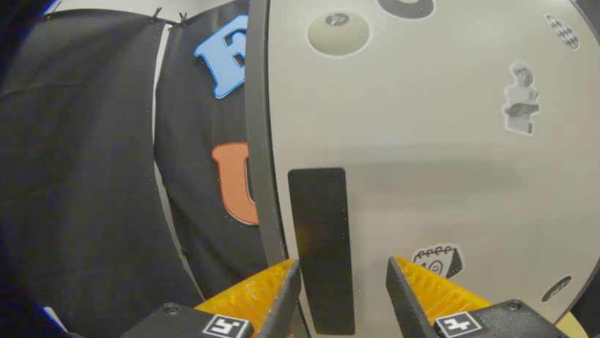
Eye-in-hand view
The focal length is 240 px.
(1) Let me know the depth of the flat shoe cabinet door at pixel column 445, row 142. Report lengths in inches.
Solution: 5.4 in
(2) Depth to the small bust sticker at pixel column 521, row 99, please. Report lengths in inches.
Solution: 4.5 in
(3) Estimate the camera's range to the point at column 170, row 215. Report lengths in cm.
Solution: 85.9 cm
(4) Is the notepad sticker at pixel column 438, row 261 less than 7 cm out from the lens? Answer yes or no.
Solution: No
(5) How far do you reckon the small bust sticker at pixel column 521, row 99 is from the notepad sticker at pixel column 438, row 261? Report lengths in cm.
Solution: 15.9 cm
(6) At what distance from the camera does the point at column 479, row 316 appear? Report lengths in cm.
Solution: 5.2 cm
